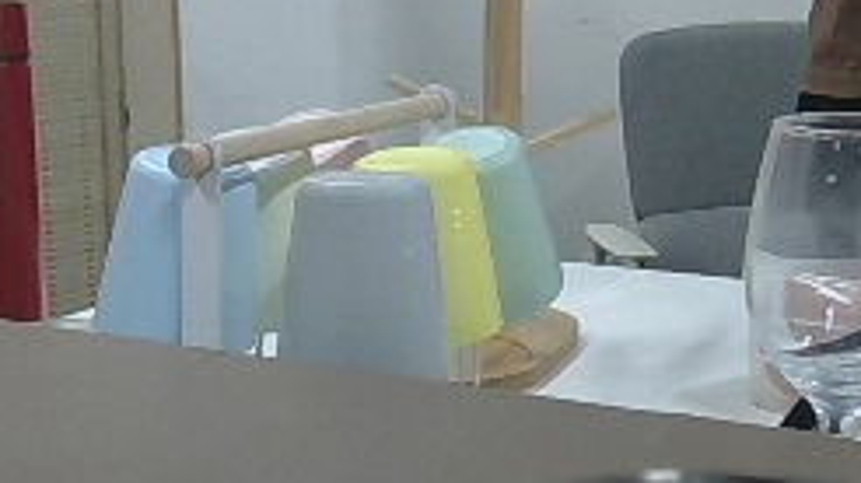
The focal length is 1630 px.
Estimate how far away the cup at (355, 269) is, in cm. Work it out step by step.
Actual span ~ 6.3 cm
Endpoints: (289, 263), (439, 278)
Span in pixels = sqrt((439 - 289)**2 + (278 - 263)**2) = 151 px
Distance = focal length * actual span / span in pixels = 1630 * 6.3 / 151 = 68.0 cm
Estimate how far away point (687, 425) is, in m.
0.539
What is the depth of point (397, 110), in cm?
82.5
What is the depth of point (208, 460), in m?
0.504
